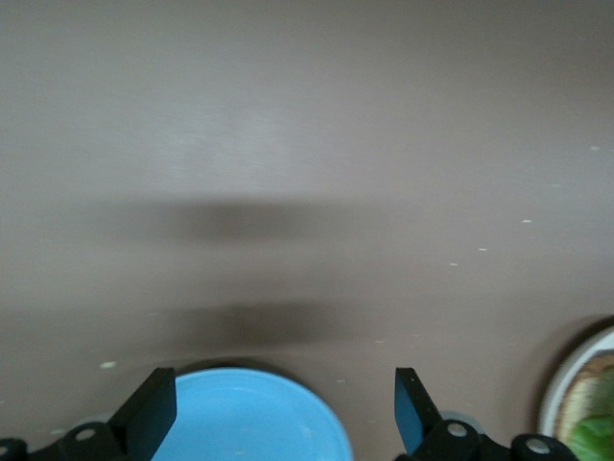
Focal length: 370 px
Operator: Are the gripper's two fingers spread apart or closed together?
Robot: The gripper's fingers are spread apart.
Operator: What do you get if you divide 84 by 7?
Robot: 12
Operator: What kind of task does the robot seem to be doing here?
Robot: Handling dishes or food on a table
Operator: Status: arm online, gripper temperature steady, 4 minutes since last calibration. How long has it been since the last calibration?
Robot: 4 minutes
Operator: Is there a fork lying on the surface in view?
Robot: No, there is no fork in view.
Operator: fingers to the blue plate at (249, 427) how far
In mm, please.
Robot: around 163 millimetres
